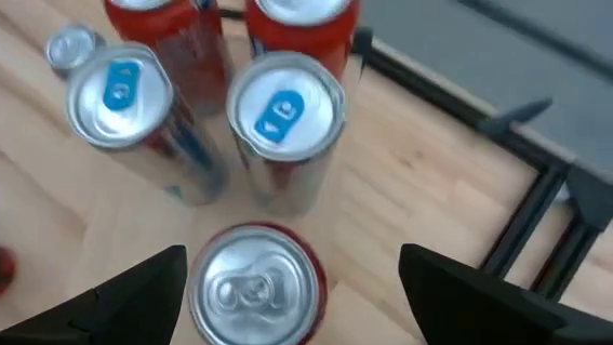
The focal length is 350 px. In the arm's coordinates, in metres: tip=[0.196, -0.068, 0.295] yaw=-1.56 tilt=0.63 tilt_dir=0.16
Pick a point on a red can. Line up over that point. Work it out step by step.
Red can: at (254, 303)
Where the gripper would land: (299, 265)
Gap right in the image ≈ -0.019 m
Gap up in the image ≈ -0.015 m
Image right, in the arm's axes = (cos(yaw), sin(yaw)) = (cos(-1.56), sin(-1.56)) = (0.011, -1.000)
Image up, in the arm's axes = (-sin(yaw), cos(yaw)) = (1.000, 0.011)
Move = gap right × image right + gap up × image up = -0.019 × (0.011, -1.000) + (-0.015) × (1.000, 0.011) = (-0.015, 0.019) m
Goal = tip + move = (0.196, -0.068) + (-0.015, 0.019) = (0.181, -0.049) m
Length of the move = √((-0.015)² + 0.019²) = 0.024 m
Lined up before moving (within 0.02 m)? 0.024 ≥ 0.02, so no
